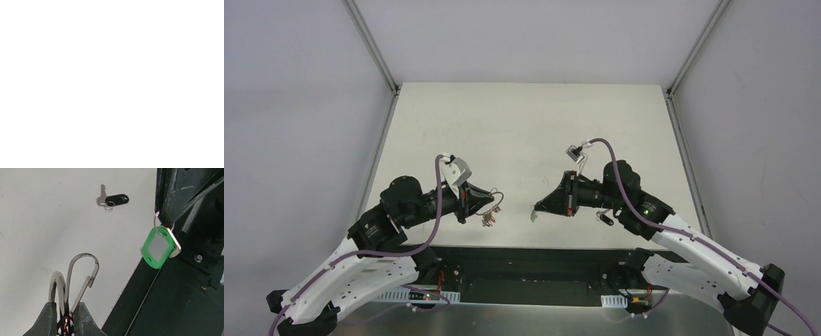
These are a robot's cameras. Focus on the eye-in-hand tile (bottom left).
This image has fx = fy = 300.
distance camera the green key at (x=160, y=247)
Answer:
Roughly 22.0 cm.
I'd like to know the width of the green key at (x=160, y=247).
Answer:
2.9 cm wide.
